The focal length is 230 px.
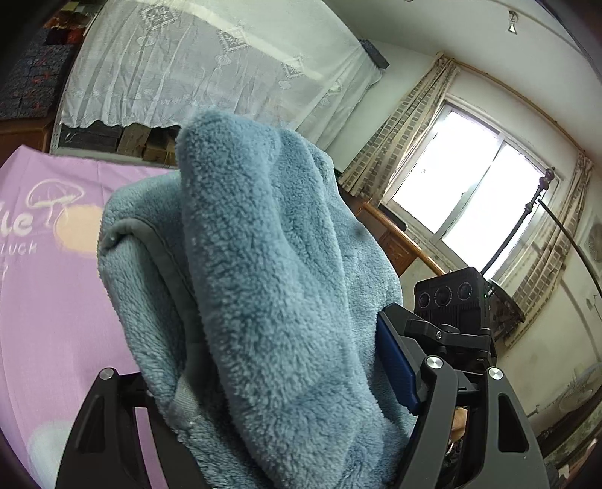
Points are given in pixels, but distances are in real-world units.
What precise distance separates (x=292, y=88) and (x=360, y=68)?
25.80 inches

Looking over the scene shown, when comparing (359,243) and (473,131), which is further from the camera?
(473,131)

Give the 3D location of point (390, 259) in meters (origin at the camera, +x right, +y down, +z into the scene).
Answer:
(0.400, 0.020, 0.992)

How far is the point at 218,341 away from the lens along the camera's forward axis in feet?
0.167

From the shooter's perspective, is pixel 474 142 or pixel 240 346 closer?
pixel 240 346

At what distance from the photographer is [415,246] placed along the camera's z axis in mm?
915

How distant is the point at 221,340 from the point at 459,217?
177.7cm

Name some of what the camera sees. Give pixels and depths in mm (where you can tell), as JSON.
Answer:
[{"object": "bright window", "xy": [466, 192]}, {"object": "white lace cover", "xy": [210, 64]}, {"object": "thick blue fleece garment", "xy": [271, 263], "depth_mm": 58}, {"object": "purple printed bedsheet", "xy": [49, 286]}]

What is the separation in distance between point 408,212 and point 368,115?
0.831m

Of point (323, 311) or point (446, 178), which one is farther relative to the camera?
point (446, 178)

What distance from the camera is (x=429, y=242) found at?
4.940 ft

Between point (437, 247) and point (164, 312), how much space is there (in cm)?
174.2

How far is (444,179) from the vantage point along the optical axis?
1.434m

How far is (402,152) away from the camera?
136.7 cm

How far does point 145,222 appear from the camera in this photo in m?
0.067

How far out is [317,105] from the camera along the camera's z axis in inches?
53.65

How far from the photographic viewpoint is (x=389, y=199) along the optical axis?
168.4 centimetres

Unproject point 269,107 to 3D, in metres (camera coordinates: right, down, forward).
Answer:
(-0.199, -0.908, 1.204)
